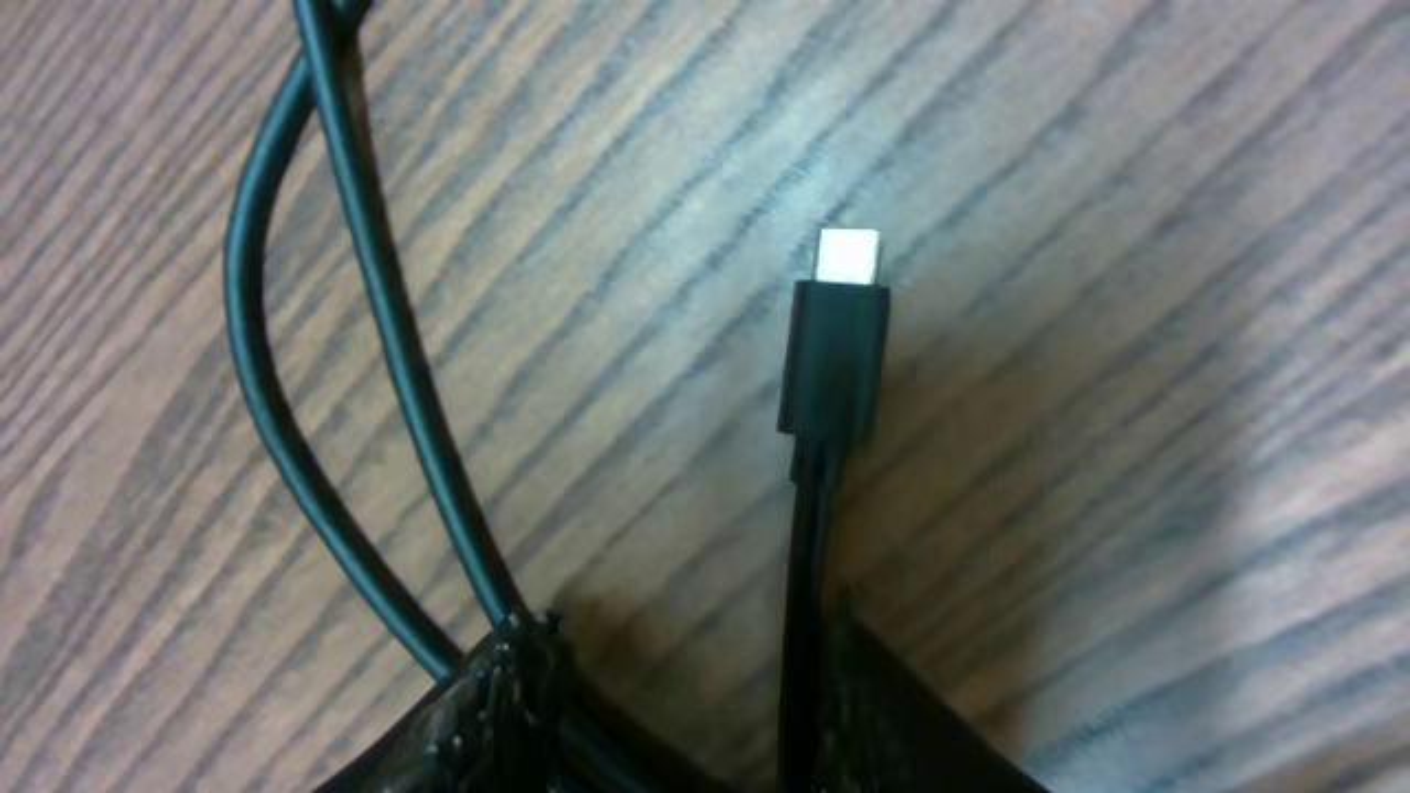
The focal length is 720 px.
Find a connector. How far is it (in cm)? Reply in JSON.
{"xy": [840, 300], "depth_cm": 9.3}
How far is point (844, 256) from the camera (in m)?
0.10
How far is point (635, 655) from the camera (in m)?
0.11
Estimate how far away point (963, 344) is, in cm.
9.4
